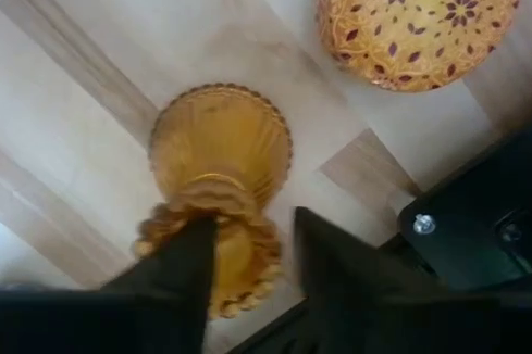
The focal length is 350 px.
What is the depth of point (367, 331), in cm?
6.2
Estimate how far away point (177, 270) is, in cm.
6.6
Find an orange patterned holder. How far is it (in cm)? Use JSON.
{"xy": [413, 17], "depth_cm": 11.6}
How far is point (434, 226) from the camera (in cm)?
15.8
